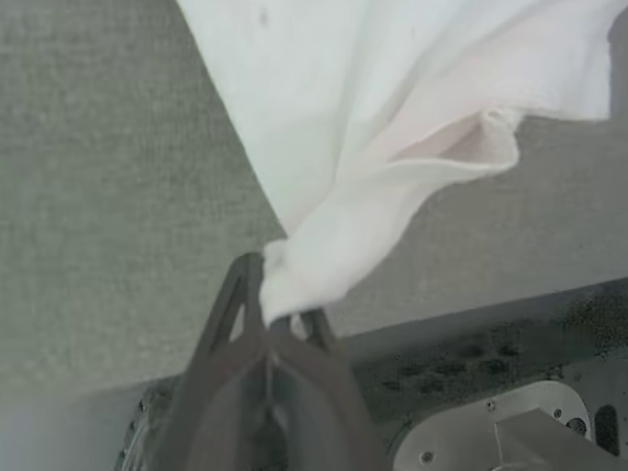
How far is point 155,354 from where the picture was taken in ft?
0.526

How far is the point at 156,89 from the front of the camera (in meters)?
0.132

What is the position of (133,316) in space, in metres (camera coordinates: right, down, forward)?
(-0.052, 0.023, 0.155)

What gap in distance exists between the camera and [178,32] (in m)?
0.128

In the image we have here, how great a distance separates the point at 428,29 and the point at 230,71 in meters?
0.047

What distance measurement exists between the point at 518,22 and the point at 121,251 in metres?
0.118

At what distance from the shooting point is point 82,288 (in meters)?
0.148

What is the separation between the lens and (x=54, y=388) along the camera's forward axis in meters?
0.156

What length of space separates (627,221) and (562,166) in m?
0.036

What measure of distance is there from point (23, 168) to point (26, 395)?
0.223ft

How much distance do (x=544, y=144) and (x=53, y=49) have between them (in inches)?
5.55

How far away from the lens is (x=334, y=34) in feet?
0.396

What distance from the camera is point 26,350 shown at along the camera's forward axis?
151mm

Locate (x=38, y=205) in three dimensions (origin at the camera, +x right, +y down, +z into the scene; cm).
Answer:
(-7.2, -0.8, 13.6)

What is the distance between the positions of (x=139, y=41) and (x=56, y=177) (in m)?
0.041

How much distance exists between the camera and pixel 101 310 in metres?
0.152

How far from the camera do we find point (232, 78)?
12.3cm

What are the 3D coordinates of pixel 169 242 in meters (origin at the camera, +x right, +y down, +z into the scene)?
(-0.040, 0.002, 0.148)
